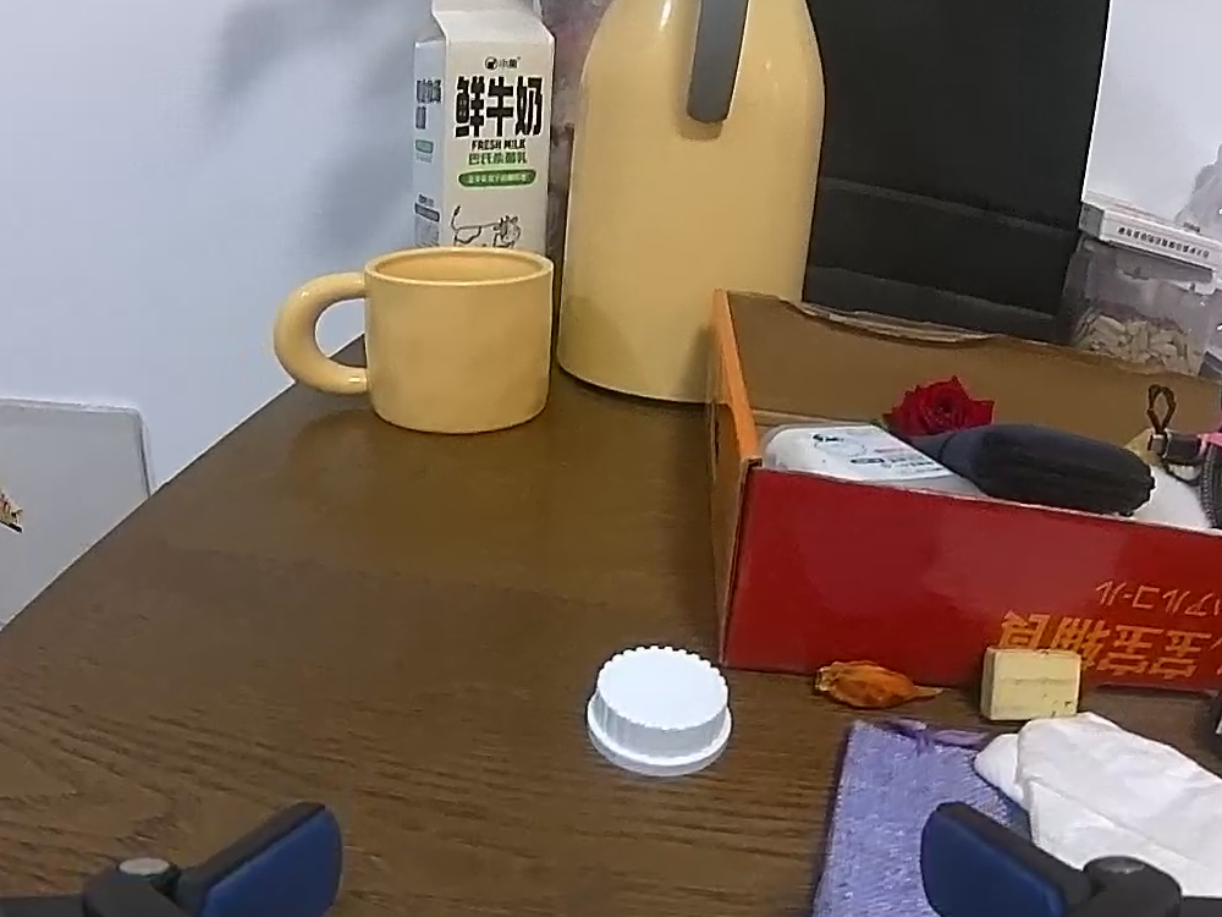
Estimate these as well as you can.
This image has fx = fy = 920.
Input: Knock the yellow mug into the white lid: which way does the white lid go on camera, right or left?
Output: right
Input: Which one is the better candidate to cover up the other by being placed over it, the white lid or the yellow mug?
Output: the yellow mug
Input: If only a small saucer is free to put one down on, which would fit on it more easily, the yellow mug or the white lid?
Output: the white lid
Input: Would it be a mistake to say the yellow mug is farther from the camera than the white lid?
Output: no
Input: Suppose a cable pulls the yellow mug and the white lid toward the lens at the same speed. Does the yellow mug arrive first?
Output: no
Input: If a robot asked for the item further right, in the camera's view, chose wrongly, which did it take, the white lid or the yellow mug?
Output: the yellow mug
